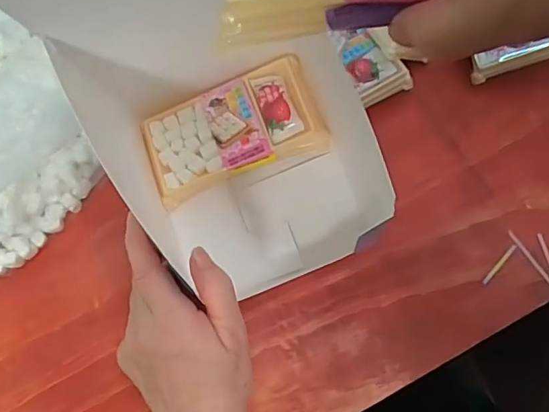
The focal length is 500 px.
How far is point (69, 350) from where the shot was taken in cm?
36.2

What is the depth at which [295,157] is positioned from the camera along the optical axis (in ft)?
1.285

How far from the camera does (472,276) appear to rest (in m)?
0.409

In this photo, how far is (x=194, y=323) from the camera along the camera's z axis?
29.6 centimetres

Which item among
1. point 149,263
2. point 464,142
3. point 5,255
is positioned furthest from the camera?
point 464,142

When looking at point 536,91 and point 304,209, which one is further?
point 536,91

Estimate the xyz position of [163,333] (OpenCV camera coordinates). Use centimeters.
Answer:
(-6.7, 7.7, 29.3)

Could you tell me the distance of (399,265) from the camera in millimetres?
401

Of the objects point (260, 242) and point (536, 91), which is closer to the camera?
point (260, 242)

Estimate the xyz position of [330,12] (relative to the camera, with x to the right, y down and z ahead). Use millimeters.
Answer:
(24, -83, 219)

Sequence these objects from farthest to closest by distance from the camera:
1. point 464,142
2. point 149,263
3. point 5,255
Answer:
point 464,142, point 5,255, point 149,263

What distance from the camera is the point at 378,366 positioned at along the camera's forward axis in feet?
1.250

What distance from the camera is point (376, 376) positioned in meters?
0.378

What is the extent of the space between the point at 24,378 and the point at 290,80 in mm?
304

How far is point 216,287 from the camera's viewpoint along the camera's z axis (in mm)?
306

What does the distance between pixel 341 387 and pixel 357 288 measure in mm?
76

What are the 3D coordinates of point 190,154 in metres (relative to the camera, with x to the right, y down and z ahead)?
(-0.067, -0.041, 0.392)

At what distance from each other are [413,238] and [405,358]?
0.094 m

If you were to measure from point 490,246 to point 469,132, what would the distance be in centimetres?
10.5

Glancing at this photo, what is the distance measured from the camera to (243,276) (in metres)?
0.386

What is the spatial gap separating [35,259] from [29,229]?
0.026 metres

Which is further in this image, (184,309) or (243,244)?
(243,244)

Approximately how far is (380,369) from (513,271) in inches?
5.38
